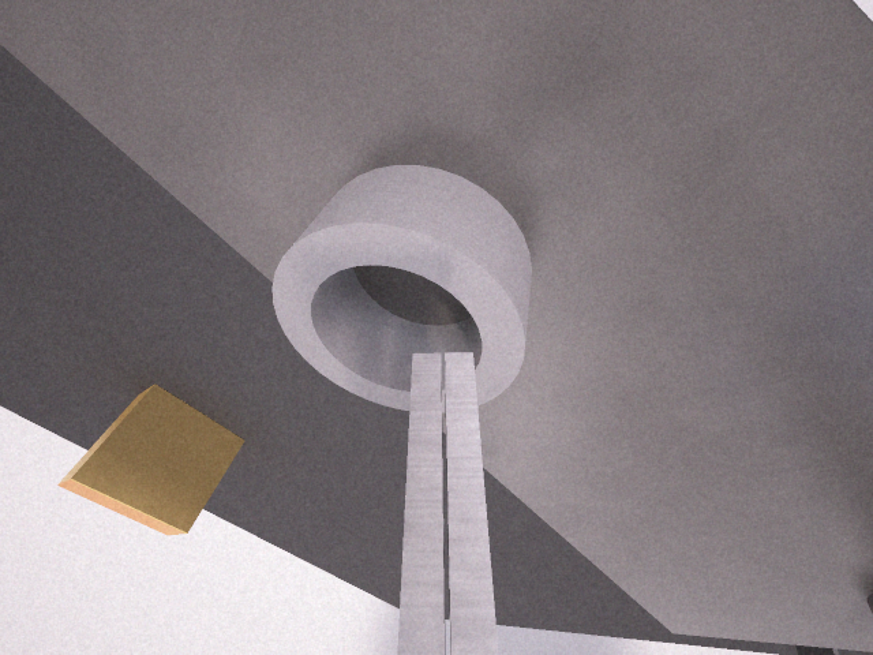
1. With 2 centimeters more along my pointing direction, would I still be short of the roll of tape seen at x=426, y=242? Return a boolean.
true
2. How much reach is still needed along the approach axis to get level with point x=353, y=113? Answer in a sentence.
Moving straight along its axis, the tool tip reaches the level of point x=353, y=113 after 10.7 centimeters.
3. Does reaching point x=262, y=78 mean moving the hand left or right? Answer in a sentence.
Relative to the gripper, point x=262, y=78 is on the left.
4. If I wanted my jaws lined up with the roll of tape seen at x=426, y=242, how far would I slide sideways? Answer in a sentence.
The side offset from the fingertips to the roll of tape seen at x=426, y=242 works out to 0.5 centimeters left.
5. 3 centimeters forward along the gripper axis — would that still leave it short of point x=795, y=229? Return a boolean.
true
